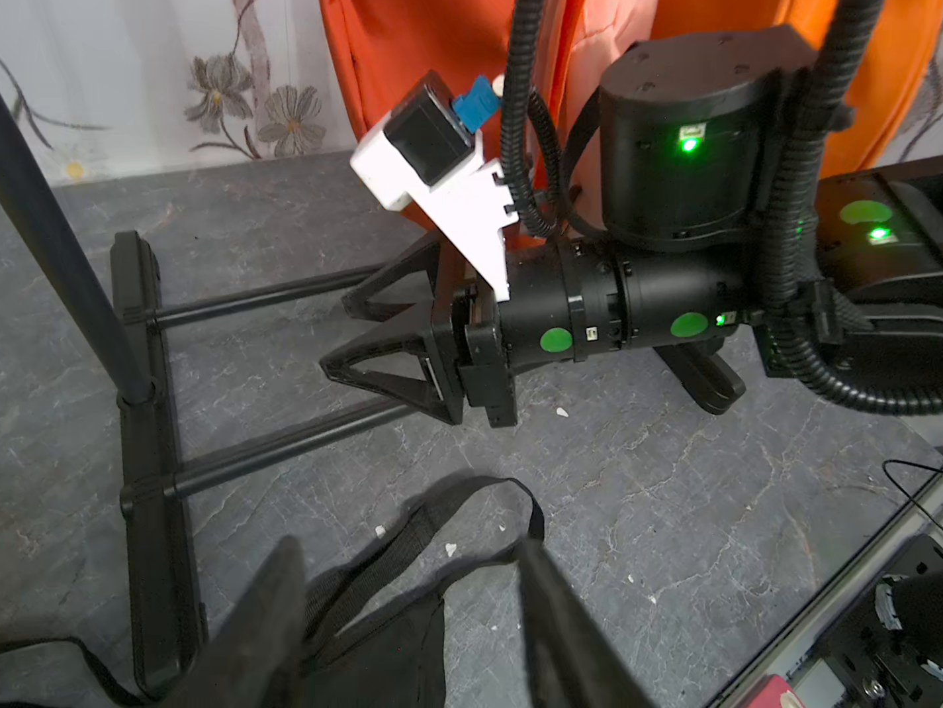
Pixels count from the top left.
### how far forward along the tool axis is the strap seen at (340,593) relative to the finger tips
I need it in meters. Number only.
0.139

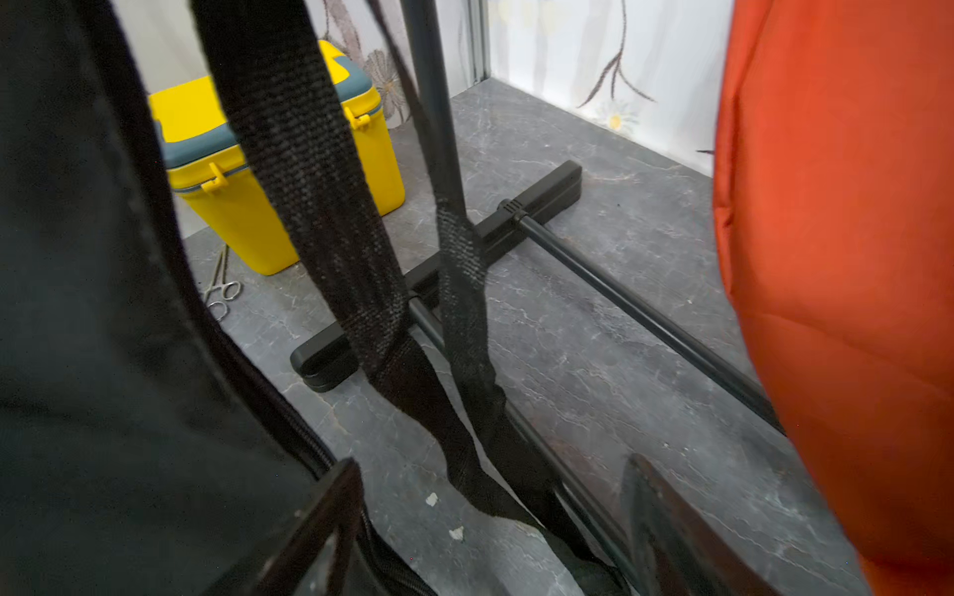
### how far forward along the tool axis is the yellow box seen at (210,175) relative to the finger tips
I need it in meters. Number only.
0.252

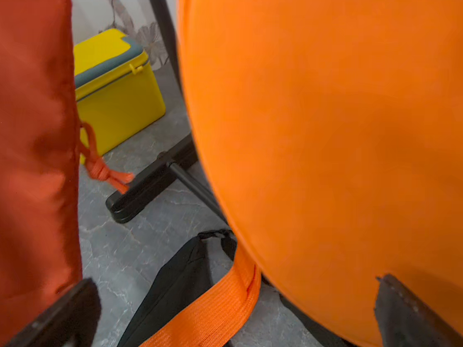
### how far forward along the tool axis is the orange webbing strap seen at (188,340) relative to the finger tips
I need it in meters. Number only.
0.132

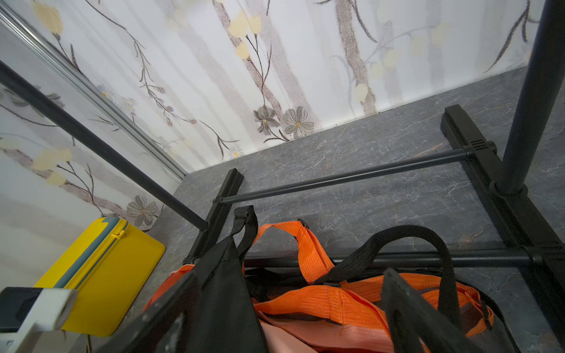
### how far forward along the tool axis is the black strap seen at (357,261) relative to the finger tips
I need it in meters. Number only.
0.132

